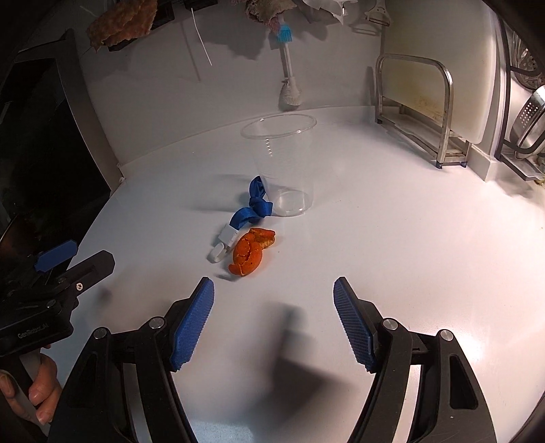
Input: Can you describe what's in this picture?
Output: A white work surface with a few small items and a clear cup on it, black gripper fingers at the bottom, and a metal rack holding a board at the back right.
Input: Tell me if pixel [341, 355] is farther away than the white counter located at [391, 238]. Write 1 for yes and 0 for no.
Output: 0
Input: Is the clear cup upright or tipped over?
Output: Upright
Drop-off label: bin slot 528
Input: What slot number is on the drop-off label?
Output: 528
